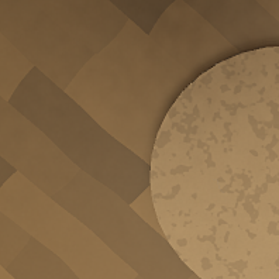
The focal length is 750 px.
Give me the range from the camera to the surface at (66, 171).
About 0.257 m
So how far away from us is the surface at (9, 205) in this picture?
About 0.265 m
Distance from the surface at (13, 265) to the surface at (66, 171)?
About 0.041 m
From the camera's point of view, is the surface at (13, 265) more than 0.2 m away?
Yes
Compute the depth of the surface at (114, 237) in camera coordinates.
About 0.261 m
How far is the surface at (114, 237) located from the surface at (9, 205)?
About 0.038 m
